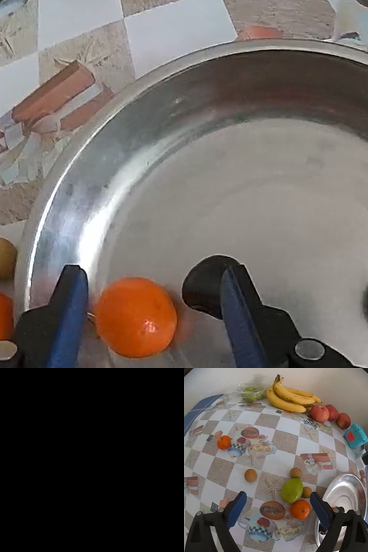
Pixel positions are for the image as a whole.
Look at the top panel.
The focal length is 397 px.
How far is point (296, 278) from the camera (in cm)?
17.3
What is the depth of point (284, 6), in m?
0.225
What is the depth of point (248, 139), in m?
0.201
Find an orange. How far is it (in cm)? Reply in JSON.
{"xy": [135, 317], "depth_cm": 15.8}
